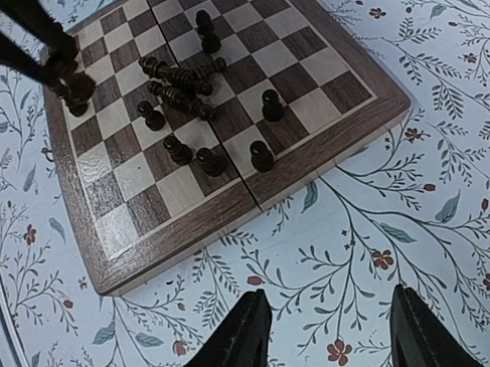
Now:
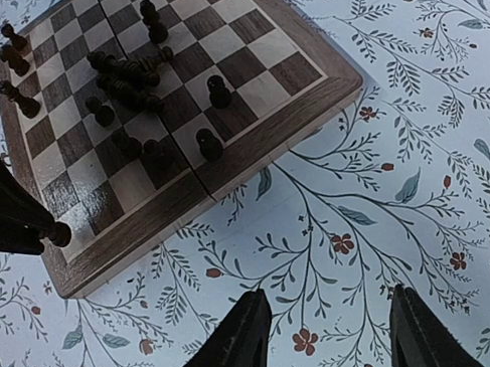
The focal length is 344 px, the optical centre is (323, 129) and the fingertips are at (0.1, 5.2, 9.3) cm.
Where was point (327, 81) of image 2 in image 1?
[376, 102]
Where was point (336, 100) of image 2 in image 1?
[385, 120]
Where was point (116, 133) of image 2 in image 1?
[167, 138]
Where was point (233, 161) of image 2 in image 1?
[283, 174]
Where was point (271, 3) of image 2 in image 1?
[322, 21]
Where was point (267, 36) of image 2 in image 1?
[319, 54]
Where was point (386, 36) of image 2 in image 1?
[432, 60]
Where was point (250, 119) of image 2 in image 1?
[301, 133]
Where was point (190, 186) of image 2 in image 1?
[239, 195]
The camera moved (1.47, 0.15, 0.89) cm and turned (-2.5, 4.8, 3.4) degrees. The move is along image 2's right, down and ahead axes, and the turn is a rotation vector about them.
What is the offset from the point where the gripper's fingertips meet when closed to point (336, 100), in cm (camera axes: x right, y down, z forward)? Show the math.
In image 1: (385, 120)
Lens distortion: small
Without the rotation = (385, 120) rotated by (2.5, -4.8, -3.4) degrees = (355, 102)
Parallax in x = 355 - 336 = 19 px
Pixels from centre = 355 - 323 = 32 px
Depth = (focal length * move right - pixels from centre * move ahead) / parallax = (344 * 1.47 - 32 * 0.89) / 19 = (505.68 - 28.48) / 19 = 477.2 / 19 = 25.1 cm
Right of the camera = (x - centre x) * depth / focal length = (336 - 323) * 25.1 / 344 = 0.9 cm
Down from the camera = (y - centre y) * depth / focal length = (100 - 129) * 25.1 / 344 = -2.1 cm
From the fingertips = (right, down, depth) - fingertips = (0.9, -2.1, 25.1) - (0.1, 5.2, 9.3) = (0.8, -7.3, 15.8) cm
Is that point where the fingertips would close? no
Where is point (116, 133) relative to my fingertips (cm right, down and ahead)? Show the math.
In image 1: (167, 138)
Lens distortion: too large to triangulate
Depth by eye ~ 21.1 cm
Right of the camera ~ -14.5 cm
Down from the camera ~ 0.3 cm
From the fingertips = (right, down, depth) - fingertips = (-14.5, 0.3, 21.1) - (0.1, 5.2, 9.3) = (-14.6, -4.9, 11.8) cm
Is that point where the fingertips would close? no
